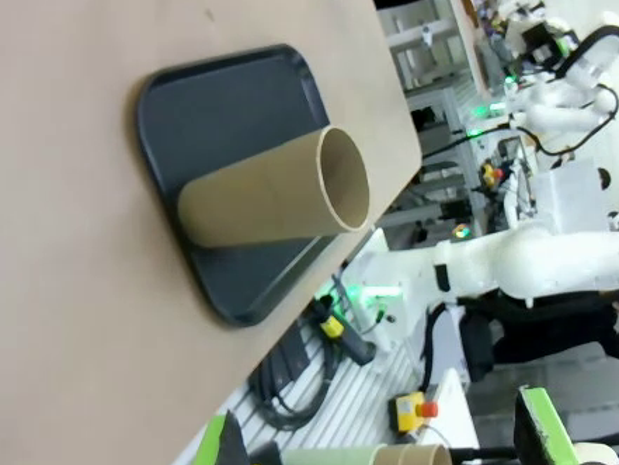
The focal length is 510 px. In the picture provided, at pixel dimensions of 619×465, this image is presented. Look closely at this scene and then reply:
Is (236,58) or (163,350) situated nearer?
(163,350)

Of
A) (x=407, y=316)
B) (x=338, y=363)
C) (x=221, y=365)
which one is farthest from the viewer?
(x=407, y=316)

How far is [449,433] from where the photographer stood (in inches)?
44.30

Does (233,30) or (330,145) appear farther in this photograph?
(233,30)

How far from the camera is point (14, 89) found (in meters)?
0.311

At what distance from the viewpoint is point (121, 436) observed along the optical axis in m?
0.351

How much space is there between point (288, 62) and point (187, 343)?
0.377 metres

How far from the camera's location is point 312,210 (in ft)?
1.195

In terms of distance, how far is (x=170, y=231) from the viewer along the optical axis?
17.06 inches

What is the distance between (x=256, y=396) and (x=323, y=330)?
0.661 ft

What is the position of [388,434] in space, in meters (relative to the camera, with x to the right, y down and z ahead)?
(0.160, 0.429, 1.006)

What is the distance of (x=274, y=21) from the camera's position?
617mm

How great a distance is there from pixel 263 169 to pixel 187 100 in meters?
0.137

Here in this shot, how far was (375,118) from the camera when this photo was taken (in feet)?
2.850

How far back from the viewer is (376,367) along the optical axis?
100.9 cm

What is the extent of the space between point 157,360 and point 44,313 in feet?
0.362

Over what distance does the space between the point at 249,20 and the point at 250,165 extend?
0.267 meters

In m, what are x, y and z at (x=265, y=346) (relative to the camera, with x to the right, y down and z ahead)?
(-0.046, 0.117, 0.512)

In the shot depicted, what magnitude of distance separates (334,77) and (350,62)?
0.076 meters

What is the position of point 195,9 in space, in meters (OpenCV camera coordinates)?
(-0.123, -0.232, 0.489)

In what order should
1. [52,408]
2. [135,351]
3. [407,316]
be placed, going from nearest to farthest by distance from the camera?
1. [52,408]
2. [135,351]
3. [407,316]

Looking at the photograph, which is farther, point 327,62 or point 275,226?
point 327,62

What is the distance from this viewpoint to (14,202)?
30.8 cm
